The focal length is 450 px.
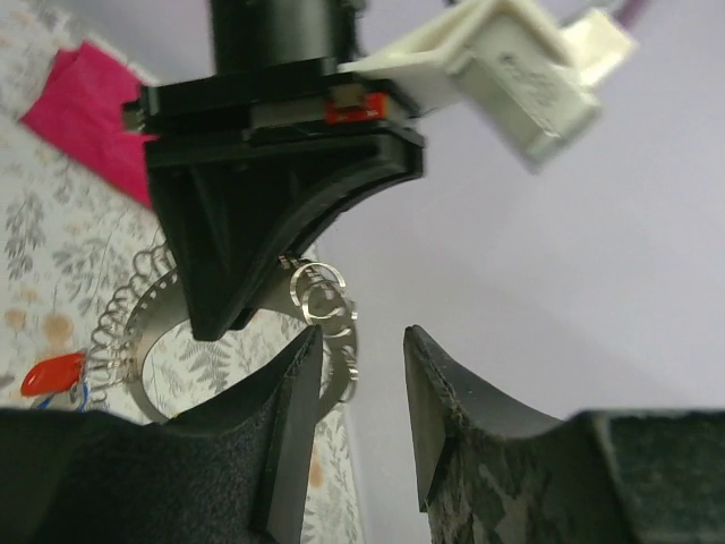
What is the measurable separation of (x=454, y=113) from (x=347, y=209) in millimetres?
845

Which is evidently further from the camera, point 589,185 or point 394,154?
point 589,185

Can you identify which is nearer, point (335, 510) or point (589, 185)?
point (335, 510)

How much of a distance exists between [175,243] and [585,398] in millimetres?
688

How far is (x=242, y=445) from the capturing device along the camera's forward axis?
5.3 cm

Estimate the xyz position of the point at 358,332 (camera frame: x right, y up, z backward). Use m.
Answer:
(-0.016, -0.115, -0.919)

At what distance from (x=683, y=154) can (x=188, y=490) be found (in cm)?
89.1

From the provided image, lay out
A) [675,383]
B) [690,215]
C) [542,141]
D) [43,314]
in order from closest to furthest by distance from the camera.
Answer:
[542,141] < [43,314] < [675,383] < [690,215]

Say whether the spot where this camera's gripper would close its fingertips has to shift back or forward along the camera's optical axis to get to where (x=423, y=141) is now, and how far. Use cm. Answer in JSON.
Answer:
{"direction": "forward", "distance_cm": 3.3}

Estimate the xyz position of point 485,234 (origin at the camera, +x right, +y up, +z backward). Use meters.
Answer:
(0.226, 0.082, -0.844)

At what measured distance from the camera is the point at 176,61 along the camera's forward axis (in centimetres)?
77.4

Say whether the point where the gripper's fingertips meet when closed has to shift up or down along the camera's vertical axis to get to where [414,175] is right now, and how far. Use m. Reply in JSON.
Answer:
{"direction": "up", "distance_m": 0.059}

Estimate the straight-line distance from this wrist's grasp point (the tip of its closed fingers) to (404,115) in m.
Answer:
0.082

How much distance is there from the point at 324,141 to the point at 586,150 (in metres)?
0.791

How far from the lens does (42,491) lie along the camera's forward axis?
1.21 inches

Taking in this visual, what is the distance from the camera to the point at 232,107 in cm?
14.8

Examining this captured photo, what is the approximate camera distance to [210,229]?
0.180 meters

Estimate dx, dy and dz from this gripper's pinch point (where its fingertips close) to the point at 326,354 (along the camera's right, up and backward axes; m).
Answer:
(-0.015, -0.012, -0.027)

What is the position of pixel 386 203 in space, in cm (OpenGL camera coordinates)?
(4.5, 16.2, -97.8)

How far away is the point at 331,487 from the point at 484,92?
2.417 feet

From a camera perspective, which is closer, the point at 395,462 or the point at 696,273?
the point at 696,273

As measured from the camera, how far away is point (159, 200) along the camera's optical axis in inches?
6.92

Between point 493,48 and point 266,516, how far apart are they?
0.128 meters

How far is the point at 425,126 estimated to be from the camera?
98.4 centimetres

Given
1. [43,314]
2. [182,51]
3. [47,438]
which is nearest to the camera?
[47,438]

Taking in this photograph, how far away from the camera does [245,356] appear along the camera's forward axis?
67.3 cm

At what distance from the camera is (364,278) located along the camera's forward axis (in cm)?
95.2
